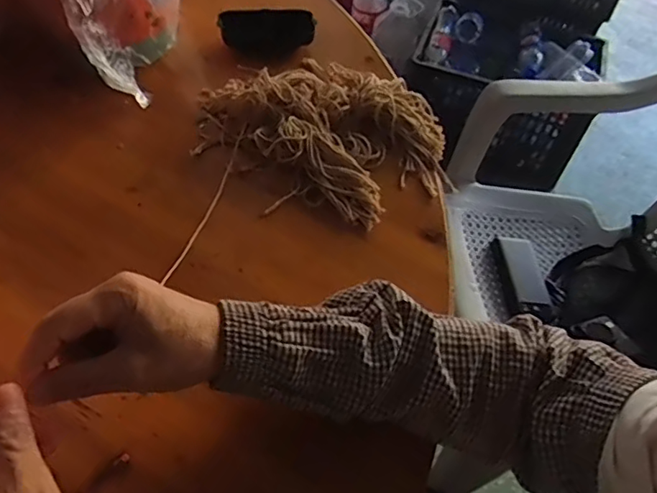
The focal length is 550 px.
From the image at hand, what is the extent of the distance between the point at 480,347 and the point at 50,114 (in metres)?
0.468

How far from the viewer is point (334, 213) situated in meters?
0.505

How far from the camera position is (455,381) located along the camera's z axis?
1.159 feet

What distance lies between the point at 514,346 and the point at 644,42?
2.324 meters

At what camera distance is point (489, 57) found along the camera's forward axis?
1533 mm

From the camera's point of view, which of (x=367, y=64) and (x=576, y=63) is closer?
(x=367, y=64)

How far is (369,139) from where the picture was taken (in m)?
0.555

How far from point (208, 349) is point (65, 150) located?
322 mm

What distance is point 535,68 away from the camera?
5.015ft

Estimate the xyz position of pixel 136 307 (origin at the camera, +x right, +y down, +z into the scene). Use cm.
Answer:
(-10.4, 3.3, 30.0)

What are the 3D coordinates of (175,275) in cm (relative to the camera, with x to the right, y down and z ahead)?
(-12.6, 2.4, 45.6)

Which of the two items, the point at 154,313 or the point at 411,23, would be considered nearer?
the point at 154,313

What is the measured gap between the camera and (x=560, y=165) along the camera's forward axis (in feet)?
5.577

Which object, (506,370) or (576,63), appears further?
(576,63)

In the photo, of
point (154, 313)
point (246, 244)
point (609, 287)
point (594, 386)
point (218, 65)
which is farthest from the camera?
point (609, 287)

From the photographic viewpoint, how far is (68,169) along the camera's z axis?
20.25 inches

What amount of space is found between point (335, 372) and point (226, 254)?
17.5 centimetres

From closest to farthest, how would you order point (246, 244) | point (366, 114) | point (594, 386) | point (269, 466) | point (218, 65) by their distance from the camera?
1. point (594, 386)
2. point (269, 466)
3. point (246, 244)
4. point (366, 114)
5. point (218, 65)

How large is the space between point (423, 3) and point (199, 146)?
4.342 ft

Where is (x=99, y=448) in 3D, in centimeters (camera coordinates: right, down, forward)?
(-15.6, 13.8, 37.5)

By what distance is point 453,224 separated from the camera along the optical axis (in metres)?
0.964

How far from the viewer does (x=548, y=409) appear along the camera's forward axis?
0.345 m

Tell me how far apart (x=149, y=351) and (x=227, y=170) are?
0.262 metres
